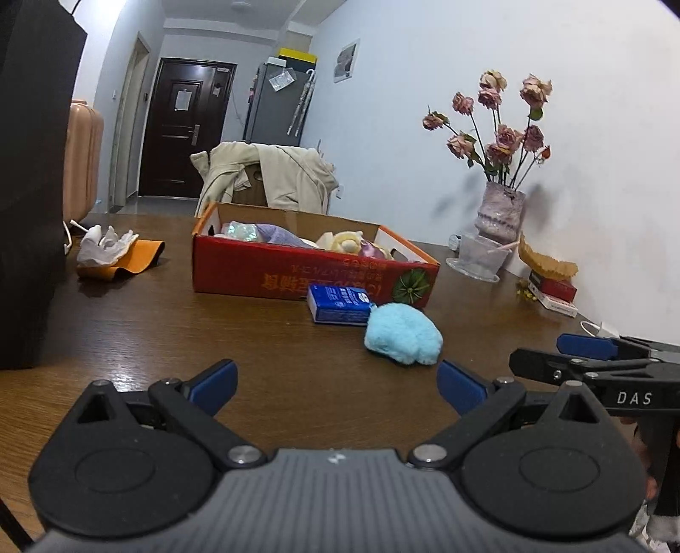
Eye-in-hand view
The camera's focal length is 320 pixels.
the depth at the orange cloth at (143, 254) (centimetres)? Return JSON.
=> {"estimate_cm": 38.6}
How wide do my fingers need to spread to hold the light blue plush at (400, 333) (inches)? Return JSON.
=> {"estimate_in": 3.3}
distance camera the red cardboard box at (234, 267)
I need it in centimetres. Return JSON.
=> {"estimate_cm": 35.6}
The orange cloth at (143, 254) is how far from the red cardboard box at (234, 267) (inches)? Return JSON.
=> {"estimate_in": 6.3}
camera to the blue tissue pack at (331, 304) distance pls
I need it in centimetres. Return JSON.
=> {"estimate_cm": 35.6}
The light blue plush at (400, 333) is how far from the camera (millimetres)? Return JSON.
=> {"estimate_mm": 314}
